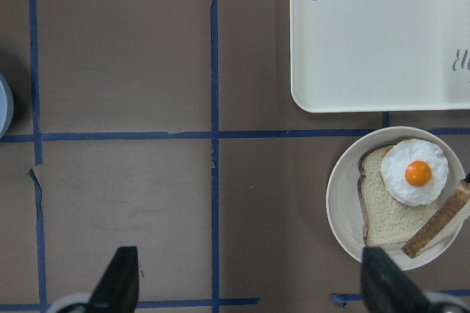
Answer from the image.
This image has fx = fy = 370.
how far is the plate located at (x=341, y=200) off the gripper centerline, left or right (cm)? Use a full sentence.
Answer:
Lining my fingers up with the plate located at (x=341, y=200) takes a sideways move of 16 centimetres right.
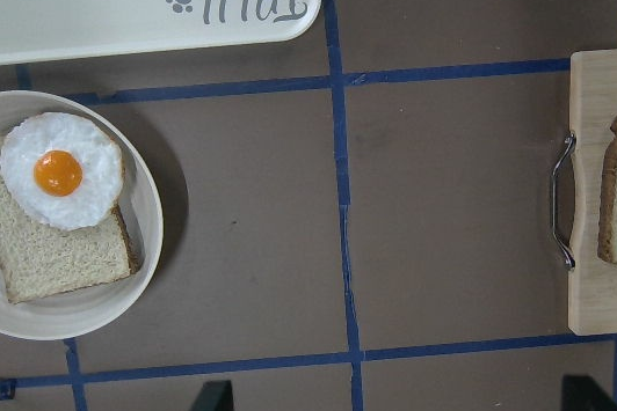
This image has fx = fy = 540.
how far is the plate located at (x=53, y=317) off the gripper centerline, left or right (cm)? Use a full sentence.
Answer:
Lining my fingers up with the plate located at (x=53, y=317) takes a sideways move of 26 centimetres left.
